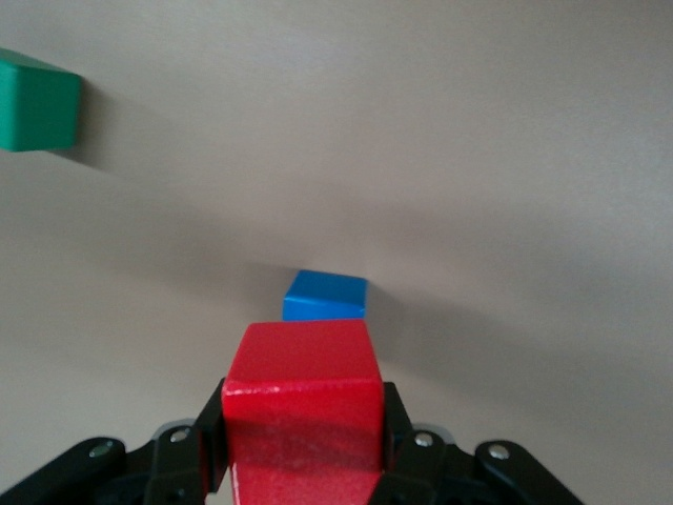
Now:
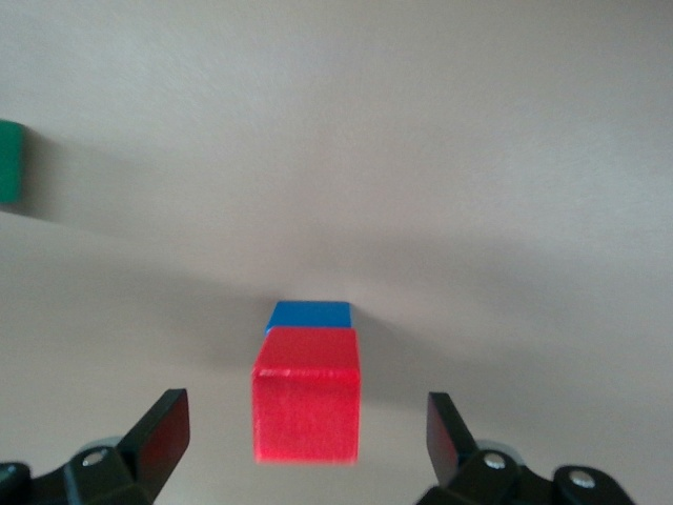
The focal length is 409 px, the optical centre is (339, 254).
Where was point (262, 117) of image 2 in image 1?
[304, 91]
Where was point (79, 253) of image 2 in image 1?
[123, 201]
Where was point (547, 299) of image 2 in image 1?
[561, 302]
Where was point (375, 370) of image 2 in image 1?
[383, 345]
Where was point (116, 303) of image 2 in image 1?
[152, 251]
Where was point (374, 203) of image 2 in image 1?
[403, 188]
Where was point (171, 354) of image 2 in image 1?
[198, 303]
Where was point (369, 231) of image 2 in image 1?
[395, 215]
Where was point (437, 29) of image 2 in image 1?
[492, 17]
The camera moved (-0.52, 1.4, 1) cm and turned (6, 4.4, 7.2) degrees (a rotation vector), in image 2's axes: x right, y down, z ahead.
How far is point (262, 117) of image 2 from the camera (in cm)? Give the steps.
Same point in image 1: (304, 91)
Lens distortion: small
Without the rotation = (304, 91) rotated by (-6, -4.4, -7.2) degrees = (257, 145)
Disparity in y = 145 − 117 = 28 px
Pixels from centre = 145 − 254 = -109 px
Depth = (focal length × move down − pixels from centre × move ahead) / disparity = (409 × 1.4 − (-109) × 1) / 28 = (572.6 − (-109)) / 28 = 681.6 / 28 = 24.3 cm
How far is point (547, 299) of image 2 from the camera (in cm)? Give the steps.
Same point in image 1: (561, 302)
Lens distortion: small
Without the rotation = (561, 302) rotated by (-6, -4.4, -7.2) degrees = (531, 317)
Disparity in y = 317 − 299 = 18 px
Pixels from centre = 317 − 254 = 63 px
Depth = (focal length × move down − pixels from centre × move ahead) / disparity = (409 × 1.4 − 63 × 1) / 18 = (572.6 − 63) / 18 = 509.6 / 18 = 28.3 cm
